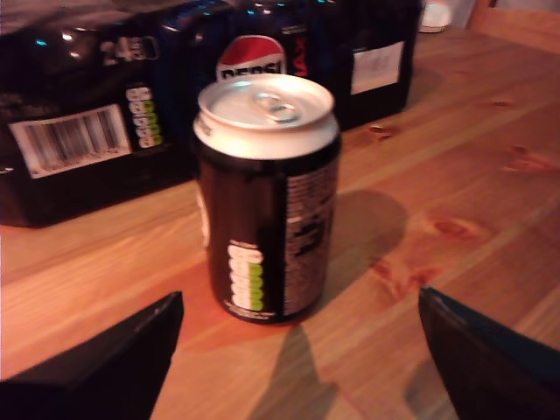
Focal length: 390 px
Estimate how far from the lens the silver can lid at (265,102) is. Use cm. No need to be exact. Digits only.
16
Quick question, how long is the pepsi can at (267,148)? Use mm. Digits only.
119
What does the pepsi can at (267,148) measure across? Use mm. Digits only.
60
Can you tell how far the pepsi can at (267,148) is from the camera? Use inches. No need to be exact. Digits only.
6
